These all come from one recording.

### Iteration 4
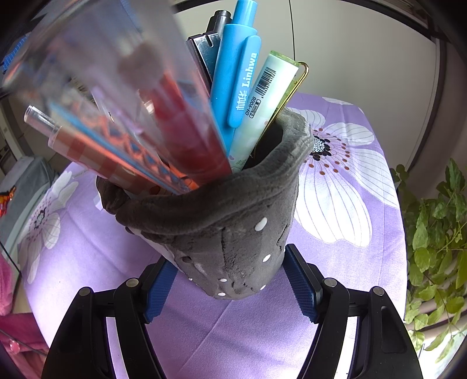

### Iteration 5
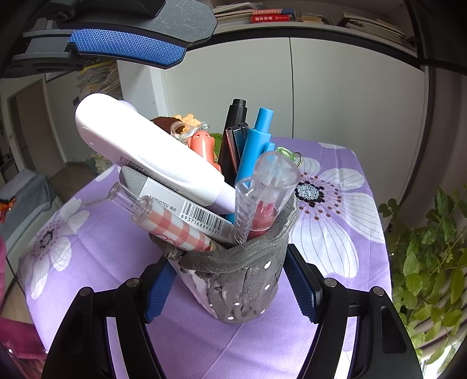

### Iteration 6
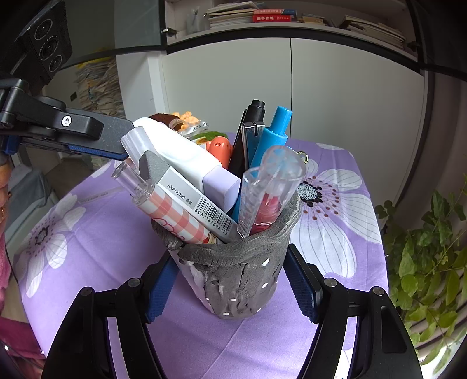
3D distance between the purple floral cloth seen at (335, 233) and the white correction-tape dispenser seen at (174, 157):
0.19m
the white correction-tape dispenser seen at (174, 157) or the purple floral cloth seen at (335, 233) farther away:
the purple floral cloth
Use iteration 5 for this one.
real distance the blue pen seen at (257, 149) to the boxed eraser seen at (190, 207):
0.04m
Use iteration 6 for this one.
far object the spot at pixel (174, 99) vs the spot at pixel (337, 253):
the spot at pixel (174, 99)
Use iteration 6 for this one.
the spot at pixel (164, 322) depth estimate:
0.12m
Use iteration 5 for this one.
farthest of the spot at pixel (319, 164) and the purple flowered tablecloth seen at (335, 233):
the spot at pixel (319, 164)
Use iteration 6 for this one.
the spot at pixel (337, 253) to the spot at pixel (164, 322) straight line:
0.18m
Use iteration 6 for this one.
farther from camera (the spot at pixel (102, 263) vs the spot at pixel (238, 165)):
the spot at pixel (102, 263)
